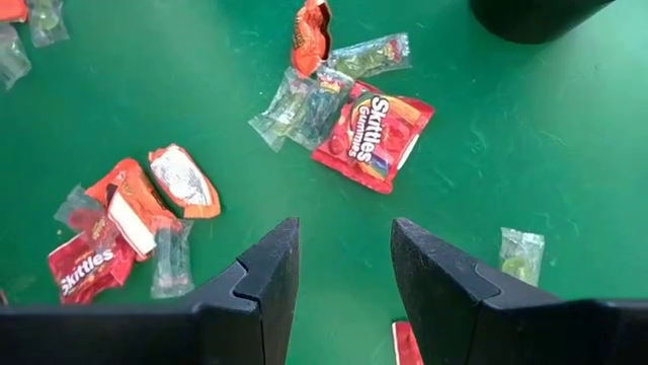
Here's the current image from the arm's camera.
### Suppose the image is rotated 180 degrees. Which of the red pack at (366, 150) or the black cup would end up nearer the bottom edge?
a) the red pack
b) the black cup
b) the black cup

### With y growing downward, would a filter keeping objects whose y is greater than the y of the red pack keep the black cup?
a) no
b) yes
a) no

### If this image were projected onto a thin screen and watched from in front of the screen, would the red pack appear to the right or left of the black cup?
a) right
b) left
b) left

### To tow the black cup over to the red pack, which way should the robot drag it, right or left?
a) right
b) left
b) left

